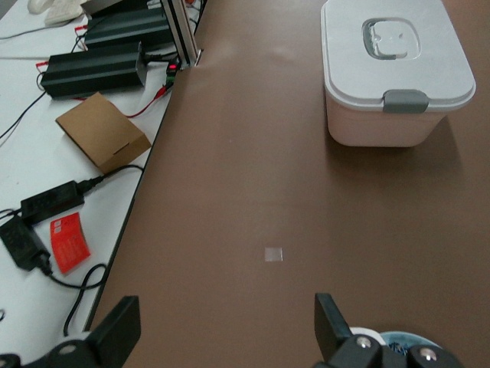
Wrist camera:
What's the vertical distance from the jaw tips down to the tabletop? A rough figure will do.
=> 33 centimeters
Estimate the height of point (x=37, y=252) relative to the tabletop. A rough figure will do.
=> 2 centimeters
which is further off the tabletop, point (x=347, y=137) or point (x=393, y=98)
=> point (x=393, y=98)
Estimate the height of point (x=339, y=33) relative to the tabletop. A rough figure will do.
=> 16 centimeters
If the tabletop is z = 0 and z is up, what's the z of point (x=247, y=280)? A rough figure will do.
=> 0 centimeters
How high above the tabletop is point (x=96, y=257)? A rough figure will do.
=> 0 centimeters
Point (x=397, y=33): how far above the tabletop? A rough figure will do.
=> 16 centimeters
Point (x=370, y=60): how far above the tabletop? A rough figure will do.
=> 16 centimeters
